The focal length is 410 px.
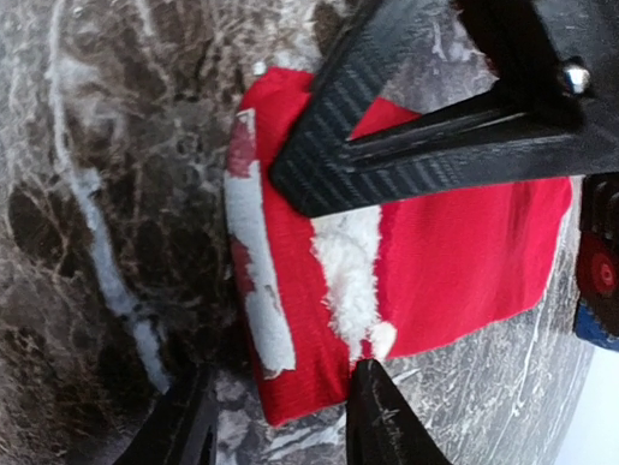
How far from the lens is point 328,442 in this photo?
0.13m

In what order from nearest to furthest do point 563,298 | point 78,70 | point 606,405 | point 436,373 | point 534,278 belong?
point 78,70 → point 436,373 → point 534,278 → point 563,298 → point 606,405

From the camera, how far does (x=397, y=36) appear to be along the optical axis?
65 mm

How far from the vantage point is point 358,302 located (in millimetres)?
110

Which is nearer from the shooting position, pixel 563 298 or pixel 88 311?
pixel 88 311

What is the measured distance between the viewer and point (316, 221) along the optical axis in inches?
3.84

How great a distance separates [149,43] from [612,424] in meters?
0.78

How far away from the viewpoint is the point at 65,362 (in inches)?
2.80

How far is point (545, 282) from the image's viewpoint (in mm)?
227

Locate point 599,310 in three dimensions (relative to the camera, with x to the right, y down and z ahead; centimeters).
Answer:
(9.9, 2.6, 11.6)

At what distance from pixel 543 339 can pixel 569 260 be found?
66mm

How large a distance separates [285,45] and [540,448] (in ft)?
1.75

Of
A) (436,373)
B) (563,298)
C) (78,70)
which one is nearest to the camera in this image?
(78,70)

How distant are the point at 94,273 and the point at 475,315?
0.499ft

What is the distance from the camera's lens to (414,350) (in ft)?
0.47

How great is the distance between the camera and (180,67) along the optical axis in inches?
3.04

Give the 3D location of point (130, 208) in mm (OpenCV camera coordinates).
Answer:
(-35, -5, 76)

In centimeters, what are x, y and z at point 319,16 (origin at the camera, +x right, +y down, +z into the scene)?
(0.3, -5.6, 9.7)

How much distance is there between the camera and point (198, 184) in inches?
3.33

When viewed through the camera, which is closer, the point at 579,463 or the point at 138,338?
the point at 138,338

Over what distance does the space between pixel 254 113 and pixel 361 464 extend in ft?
0.24

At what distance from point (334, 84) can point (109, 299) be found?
61mm

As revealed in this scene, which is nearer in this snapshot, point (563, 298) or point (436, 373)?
point (436, 373)
